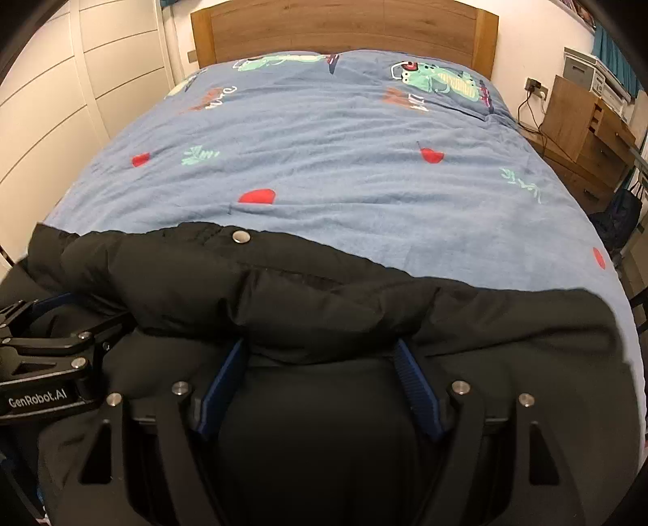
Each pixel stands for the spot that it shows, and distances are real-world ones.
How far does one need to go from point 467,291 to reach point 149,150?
57.9cm

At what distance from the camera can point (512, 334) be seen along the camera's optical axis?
113mm

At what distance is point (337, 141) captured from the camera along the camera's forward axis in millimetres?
341

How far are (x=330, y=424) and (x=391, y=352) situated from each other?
0.166 ft

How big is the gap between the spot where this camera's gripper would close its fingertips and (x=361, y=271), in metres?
0.04

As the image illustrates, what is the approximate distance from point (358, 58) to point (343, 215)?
2.449 ft

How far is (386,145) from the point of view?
32.9cm

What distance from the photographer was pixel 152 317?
3.91 inches

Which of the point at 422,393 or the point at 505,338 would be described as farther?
the point at 505,338

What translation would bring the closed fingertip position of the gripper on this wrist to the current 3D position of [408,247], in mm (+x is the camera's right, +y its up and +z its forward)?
(75, 59, 81)

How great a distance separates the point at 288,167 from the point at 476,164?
0.961 ft

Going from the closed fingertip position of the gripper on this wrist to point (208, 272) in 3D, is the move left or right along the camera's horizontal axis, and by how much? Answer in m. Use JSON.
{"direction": "left", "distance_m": 0.051}

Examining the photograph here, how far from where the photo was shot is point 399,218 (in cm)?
23.3

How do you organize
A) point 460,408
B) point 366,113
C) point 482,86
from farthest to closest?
1. point 482,86
2. point 366,113
3. point 460,408

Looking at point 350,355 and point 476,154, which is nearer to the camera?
point 350,355

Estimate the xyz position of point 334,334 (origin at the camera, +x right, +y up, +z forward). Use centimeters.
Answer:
(0.6, -2.6, 10.4)

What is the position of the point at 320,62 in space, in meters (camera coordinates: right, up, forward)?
(-0.002, 0.659, 0.576)

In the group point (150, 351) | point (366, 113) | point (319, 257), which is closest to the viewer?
point (150, 351)

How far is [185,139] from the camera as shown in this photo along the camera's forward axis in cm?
39.1

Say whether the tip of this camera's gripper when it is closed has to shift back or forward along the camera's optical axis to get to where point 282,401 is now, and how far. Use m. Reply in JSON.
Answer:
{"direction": "back", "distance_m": 0.038}

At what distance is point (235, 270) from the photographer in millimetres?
107

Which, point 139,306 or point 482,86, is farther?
point 482,86

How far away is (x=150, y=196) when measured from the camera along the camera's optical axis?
0.900 feet

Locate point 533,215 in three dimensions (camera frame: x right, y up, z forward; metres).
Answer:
(0.292, 0.078, 0.245)

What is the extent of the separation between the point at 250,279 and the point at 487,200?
0.984ft

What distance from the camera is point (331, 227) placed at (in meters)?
0.23

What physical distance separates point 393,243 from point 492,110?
0.77 meters
